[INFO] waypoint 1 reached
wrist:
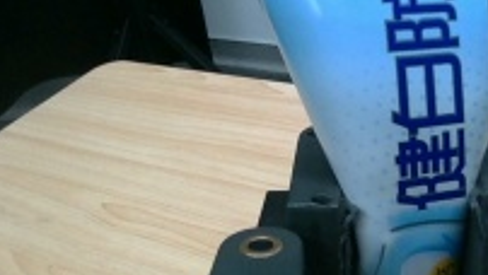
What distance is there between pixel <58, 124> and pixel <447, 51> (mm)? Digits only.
461

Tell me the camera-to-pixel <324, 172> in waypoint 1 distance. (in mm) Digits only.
85

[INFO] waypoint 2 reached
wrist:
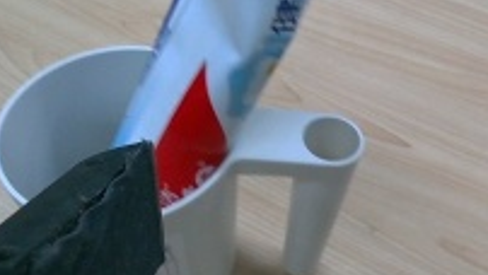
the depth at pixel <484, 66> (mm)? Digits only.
346

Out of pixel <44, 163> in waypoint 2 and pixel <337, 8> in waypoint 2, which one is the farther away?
pixel <337, 8> in waypoint 2

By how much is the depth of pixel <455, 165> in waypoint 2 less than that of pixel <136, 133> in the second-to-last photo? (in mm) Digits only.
166

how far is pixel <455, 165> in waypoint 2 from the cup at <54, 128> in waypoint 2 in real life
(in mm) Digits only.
209

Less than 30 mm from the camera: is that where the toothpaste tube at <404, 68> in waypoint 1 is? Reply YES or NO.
NO

